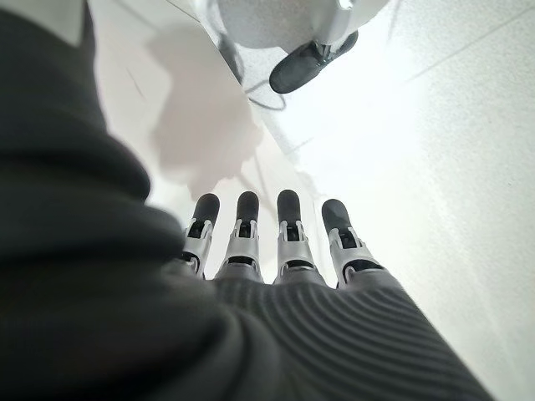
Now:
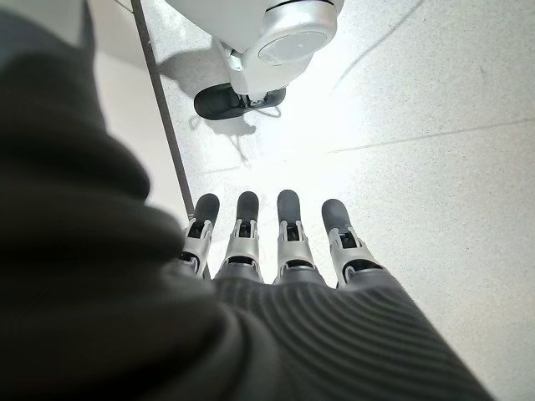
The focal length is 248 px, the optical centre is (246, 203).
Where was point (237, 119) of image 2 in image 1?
[313, 80]
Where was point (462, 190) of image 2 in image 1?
out of view
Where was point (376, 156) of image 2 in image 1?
[479, 53]
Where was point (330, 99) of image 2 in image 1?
[408, 17]
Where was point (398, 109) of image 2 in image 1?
out of view
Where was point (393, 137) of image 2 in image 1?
[490, 27]
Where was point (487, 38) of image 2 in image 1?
out of view
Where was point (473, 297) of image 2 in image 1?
out of view
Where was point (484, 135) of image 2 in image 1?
out of view
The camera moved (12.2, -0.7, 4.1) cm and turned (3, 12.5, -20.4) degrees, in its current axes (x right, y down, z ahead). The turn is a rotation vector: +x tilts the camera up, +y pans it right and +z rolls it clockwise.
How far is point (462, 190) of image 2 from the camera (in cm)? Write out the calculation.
Same point in image 1: out of view, so can't triangulate
Depth ~ 49.9 cm
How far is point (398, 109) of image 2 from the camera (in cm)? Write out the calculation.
Same point in image 1: out of view, so can't triangulate
Depth ~ 47.3 cm
